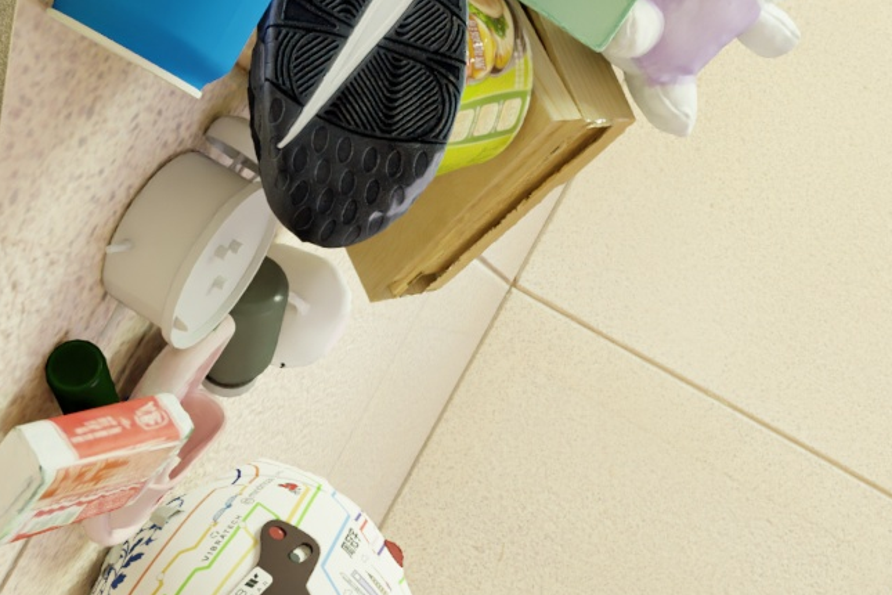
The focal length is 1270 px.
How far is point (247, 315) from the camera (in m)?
0.85
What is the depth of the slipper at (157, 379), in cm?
84.1
